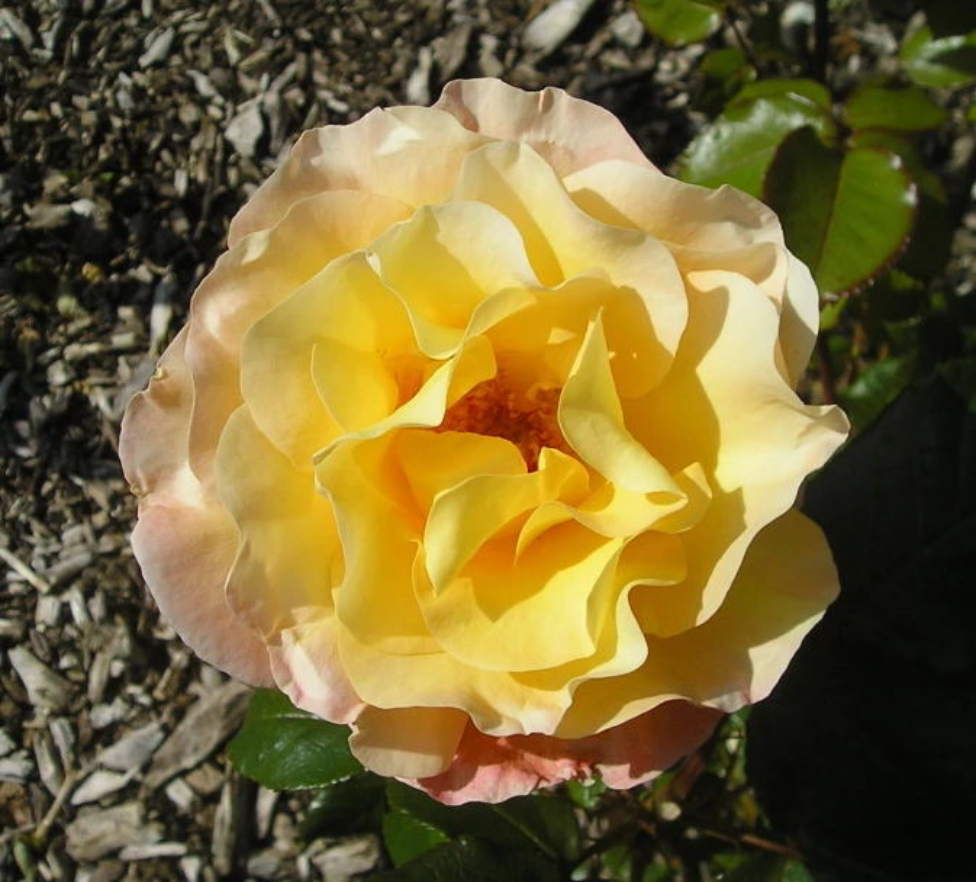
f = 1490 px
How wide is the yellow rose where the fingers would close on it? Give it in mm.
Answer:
Close to 97 mm.
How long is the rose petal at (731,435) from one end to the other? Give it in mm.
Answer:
Around 47 mm, longest side.
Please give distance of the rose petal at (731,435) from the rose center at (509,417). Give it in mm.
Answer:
That's roughly 43 mm.
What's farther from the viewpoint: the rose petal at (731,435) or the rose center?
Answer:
The rose center sits farther back.
